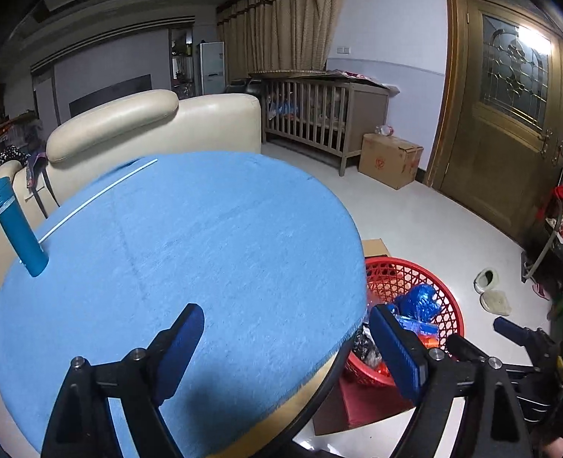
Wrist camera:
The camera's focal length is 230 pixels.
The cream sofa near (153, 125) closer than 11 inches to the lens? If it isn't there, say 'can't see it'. No
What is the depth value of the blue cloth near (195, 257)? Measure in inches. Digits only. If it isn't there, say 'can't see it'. 13.0
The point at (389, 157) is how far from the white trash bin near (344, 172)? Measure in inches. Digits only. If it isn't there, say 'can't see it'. can't see it
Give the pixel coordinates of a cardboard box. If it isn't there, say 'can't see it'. (391, 160)
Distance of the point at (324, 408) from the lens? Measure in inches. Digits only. 16.0
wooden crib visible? Yes
